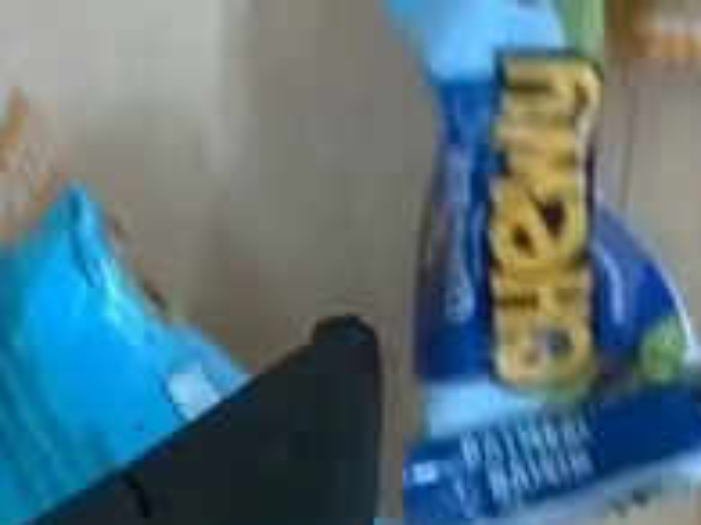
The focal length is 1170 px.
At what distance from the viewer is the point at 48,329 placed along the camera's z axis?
0.407 ft

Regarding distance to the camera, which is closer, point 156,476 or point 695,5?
point 156,476

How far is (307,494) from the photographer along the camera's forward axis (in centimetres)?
8.2

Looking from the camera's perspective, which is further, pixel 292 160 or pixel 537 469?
pixel 292 160

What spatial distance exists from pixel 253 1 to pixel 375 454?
66 mm

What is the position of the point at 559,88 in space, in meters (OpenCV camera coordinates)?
(0.021, -0.017, 0.114)

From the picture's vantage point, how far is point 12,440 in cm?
12.6

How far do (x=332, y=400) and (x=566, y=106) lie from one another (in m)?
0.043

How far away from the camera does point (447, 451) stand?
4.70 inches

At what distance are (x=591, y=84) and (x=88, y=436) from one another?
0.061 meters

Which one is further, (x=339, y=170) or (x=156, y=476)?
(x=339, y=170)

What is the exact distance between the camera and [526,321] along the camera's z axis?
0.383 feet

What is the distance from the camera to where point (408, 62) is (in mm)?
143

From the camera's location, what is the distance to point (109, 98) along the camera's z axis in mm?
148

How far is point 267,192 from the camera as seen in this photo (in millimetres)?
146

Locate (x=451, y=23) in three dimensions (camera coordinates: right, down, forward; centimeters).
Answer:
(1.1, -2.5, 11.9)
